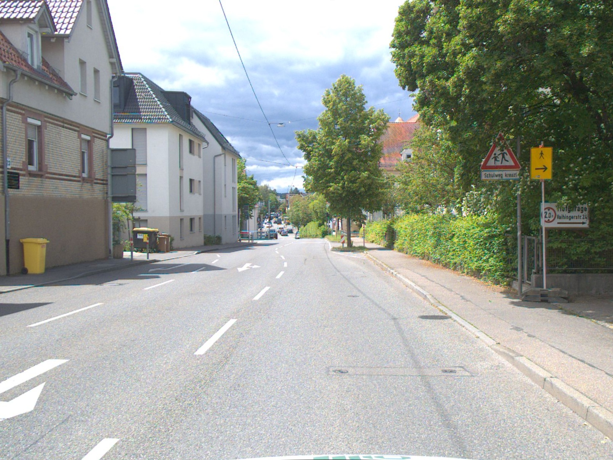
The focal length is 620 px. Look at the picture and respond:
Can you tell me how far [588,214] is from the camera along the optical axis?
1240 centimetres

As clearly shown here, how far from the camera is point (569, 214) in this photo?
12.4 meters

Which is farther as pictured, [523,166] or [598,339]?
[523,166]

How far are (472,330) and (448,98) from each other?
4669 mm

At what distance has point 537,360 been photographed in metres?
6.69

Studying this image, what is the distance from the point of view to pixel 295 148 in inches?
1656

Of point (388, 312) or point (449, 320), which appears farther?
point (388, 312)

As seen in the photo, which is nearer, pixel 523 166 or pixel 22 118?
pixel 523 166

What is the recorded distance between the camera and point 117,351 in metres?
7.77

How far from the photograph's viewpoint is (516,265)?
13520 millimetres

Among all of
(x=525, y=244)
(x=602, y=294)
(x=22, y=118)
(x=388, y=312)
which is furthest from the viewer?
(x=22, y=118)

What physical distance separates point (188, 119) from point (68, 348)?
42445 mm

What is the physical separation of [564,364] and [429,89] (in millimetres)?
6821

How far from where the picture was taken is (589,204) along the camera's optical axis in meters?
12.3

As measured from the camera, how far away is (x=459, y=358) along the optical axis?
731 centimetres

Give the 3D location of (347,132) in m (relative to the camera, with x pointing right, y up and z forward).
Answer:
(2.72, 6.16, 41.15)

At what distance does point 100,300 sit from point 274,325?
503cm

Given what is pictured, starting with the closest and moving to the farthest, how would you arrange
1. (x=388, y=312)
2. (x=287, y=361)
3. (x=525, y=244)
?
(x=287, y=361) < (x=388, y=312) < (x=525, y=244)

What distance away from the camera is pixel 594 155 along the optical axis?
12191 mm

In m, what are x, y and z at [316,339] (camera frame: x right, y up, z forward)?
(0.14, -1.46, 8.70)

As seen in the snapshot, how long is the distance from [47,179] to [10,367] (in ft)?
53.8

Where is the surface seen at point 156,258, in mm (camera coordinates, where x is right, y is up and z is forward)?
(-7408, -1343, 30970)

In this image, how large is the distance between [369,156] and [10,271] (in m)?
26.4
